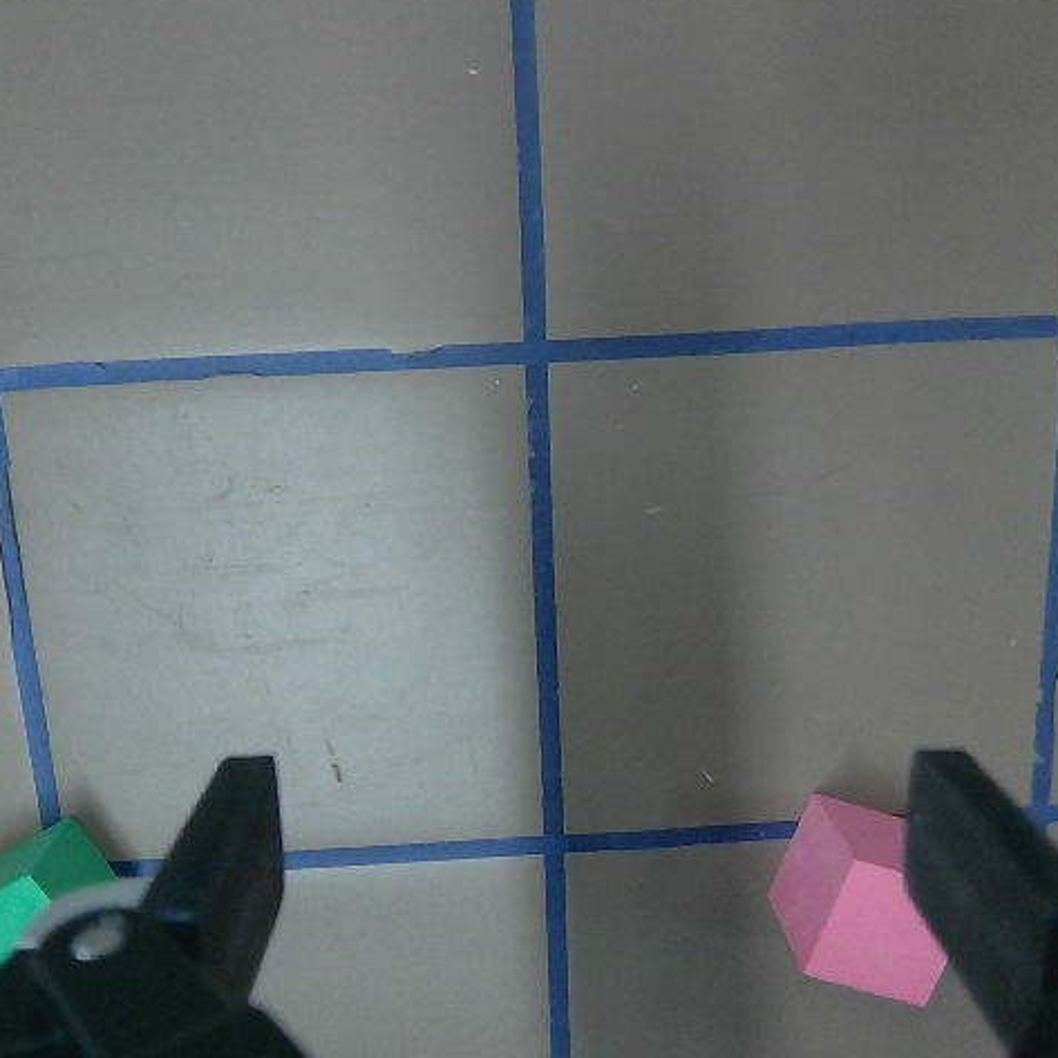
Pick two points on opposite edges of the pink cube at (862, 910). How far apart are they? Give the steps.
Real size ≈ 7.8 cm
Edge pixels: (841, 982), (890, 817)
Size in the image = √((890 − 841)² + (982 − 817)²) = 172 px
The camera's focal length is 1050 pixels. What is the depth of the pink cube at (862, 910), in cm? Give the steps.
Depth = focal length × real size / size in the image = 1050 × 7.8 / 172 = 47.6 cm
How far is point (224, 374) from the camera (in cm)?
45.6
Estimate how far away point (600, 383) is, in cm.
46.1
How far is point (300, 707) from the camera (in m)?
0.491
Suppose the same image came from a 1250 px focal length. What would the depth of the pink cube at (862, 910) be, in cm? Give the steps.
Depth = focal length × real size / size in the image = 1250 × 7.8 / 172 = 56.7 cm
